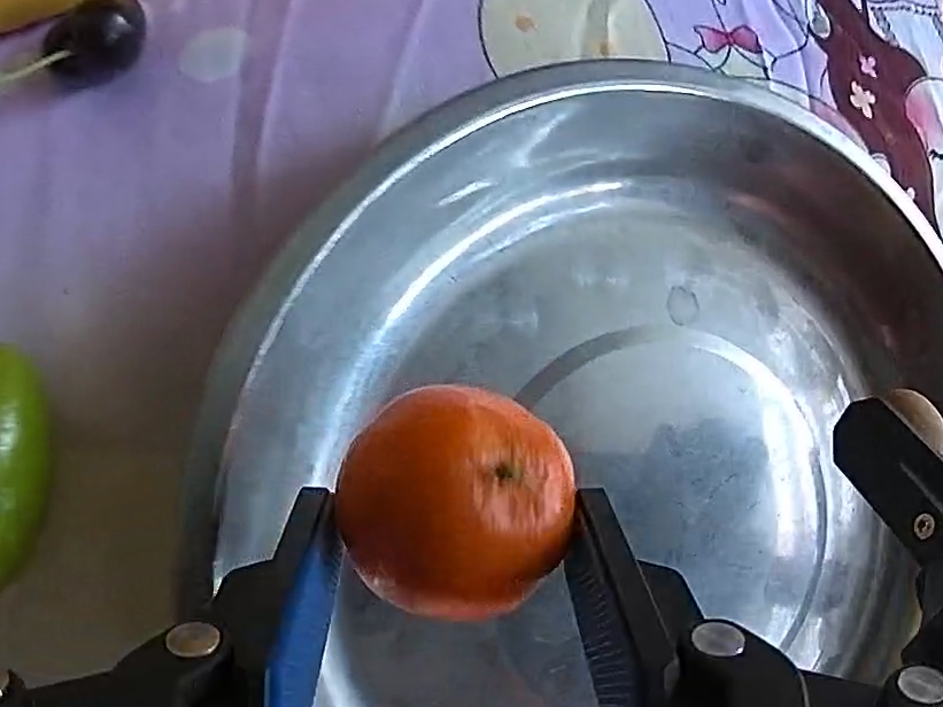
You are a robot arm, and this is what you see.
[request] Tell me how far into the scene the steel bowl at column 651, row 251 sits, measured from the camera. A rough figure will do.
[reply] 7 inches from the camera.
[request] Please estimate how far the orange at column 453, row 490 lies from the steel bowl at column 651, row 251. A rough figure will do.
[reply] It comes to 4 inches.
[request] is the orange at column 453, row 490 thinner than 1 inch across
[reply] no
